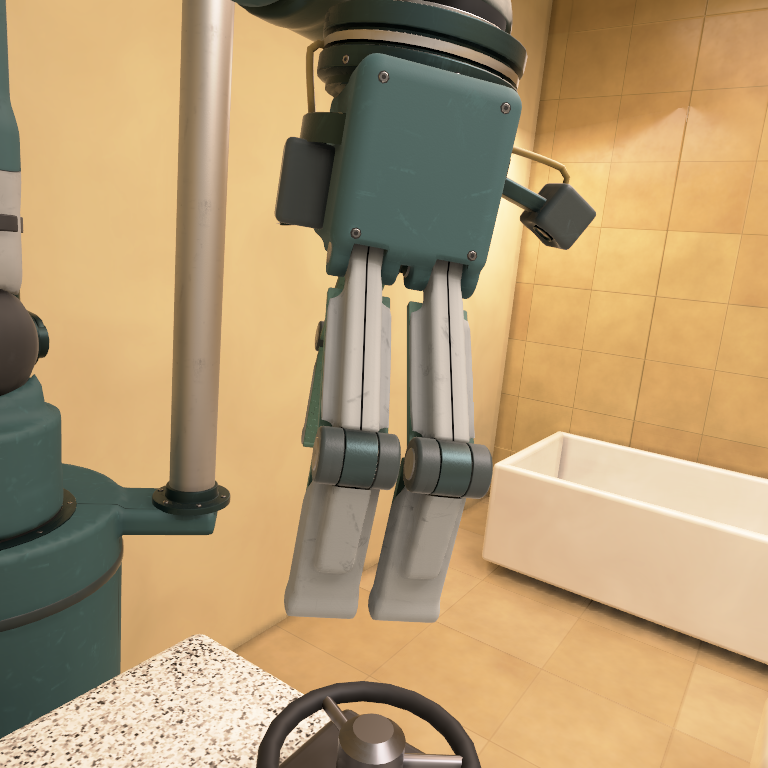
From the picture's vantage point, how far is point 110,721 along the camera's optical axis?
0.439 meters

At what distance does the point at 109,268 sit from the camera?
4.560 feet

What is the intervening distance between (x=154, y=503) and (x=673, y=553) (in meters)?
2.004

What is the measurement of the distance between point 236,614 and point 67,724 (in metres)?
1.613

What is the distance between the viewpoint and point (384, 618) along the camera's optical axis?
0.245 metres

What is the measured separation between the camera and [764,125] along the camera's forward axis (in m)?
2.598

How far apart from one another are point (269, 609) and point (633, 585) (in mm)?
1310

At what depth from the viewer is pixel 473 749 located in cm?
34.5

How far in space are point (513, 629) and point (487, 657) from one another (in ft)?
0.705

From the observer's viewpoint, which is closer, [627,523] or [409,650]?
[409,650]

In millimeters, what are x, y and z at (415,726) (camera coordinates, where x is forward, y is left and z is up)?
(1716, -87, -944)

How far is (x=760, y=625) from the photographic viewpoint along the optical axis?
2.058 m

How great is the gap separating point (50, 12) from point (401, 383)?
1660 mm

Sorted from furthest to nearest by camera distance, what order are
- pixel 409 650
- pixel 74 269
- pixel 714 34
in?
1. pixel 714 34
2. pixel 409 650
3. pixel 74 269

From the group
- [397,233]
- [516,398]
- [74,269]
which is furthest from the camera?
[516,398]

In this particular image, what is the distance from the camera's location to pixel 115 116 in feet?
4.387

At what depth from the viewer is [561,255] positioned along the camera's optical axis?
3133 millimetres

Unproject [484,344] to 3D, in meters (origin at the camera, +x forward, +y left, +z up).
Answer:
(3.105, -0.501, 0.197)

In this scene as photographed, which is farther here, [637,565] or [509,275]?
[509,275]

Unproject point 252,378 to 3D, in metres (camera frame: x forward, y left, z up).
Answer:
(1.820, 0.384, 0.016)

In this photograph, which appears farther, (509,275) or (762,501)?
(509,275)

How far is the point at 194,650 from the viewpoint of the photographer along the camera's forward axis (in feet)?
1.719

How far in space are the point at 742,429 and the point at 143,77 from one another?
2685mm
